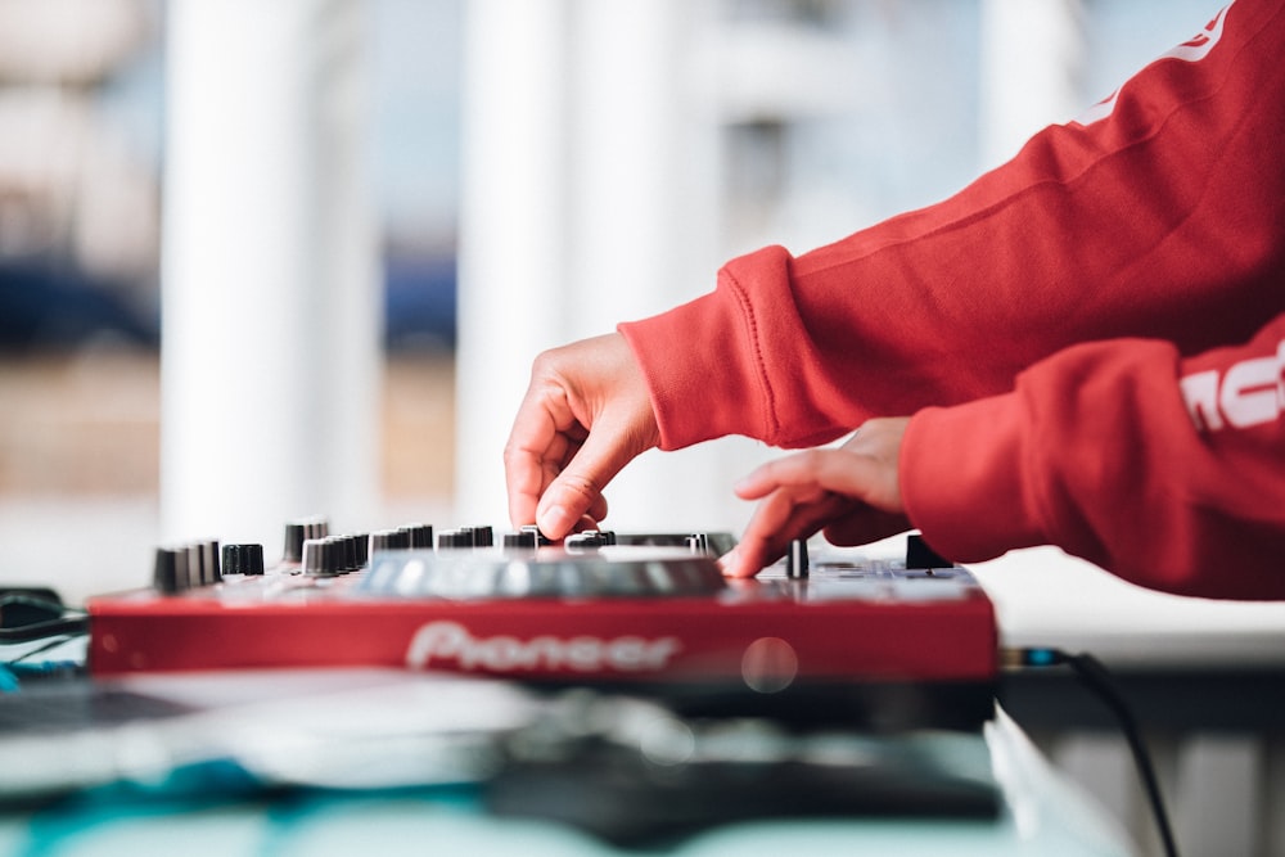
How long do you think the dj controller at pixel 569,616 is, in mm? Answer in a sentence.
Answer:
I make the dj controller at pixel 569,616 about 460 mm.
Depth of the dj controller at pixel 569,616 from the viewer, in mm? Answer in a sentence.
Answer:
It's roughly 797 mm from the lens.
